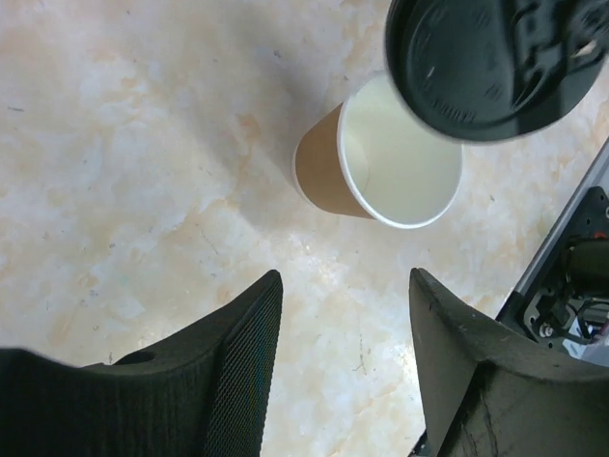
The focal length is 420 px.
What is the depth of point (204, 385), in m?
0.067
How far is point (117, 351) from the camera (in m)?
0.239
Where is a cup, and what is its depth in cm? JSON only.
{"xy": [376, 167], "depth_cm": 31.8}
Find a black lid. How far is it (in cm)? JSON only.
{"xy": [490, 72], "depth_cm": 16.7}
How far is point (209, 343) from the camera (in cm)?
8.2
